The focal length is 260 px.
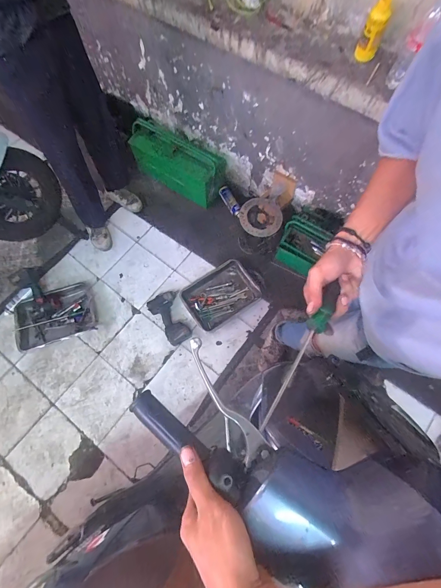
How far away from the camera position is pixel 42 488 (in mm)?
1175

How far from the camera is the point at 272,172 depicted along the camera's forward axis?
1.460 metres

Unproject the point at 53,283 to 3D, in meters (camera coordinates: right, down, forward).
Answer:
(-0.930, -0.059, 1.457)

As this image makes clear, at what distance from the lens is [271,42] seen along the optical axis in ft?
3.114

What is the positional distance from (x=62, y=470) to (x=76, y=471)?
6.1 cm

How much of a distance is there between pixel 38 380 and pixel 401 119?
1649 mm

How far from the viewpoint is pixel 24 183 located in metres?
1.442

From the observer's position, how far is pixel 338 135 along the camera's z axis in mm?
1135

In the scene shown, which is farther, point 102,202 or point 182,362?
point 102,202

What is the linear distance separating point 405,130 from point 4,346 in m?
1.761

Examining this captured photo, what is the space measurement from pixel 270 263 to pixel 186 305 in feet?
1.760

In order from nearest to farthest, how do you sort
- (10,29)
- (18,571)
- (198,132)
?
1. (10,29)
2. (18,571)
3. (198,132)

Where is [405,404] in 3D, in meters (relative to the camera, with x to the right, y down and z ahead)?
(0.968, 0.580, 1.371)

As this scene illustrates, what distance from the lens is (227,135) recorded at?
1.465 meters

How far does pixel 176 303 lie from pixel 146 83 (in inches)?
52.64

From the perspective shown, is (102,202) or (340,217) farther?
(102,202)

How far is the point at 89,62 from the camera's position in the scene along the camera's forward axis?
143.9 centimetres

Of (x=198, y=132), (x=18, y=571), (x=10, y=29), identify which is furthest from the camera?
(x=198, y=132)

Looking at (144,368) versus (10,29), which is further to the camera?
(144,368)

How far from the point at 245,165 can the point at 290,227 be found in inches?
19.83

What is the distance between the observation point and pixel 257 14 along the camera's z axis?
970mm

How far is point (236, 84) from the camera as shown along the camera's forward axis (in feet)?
3.899

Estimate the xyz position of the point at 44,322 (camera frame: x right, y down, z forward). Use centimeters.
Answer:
(-92.5, 14.9, 137.8)
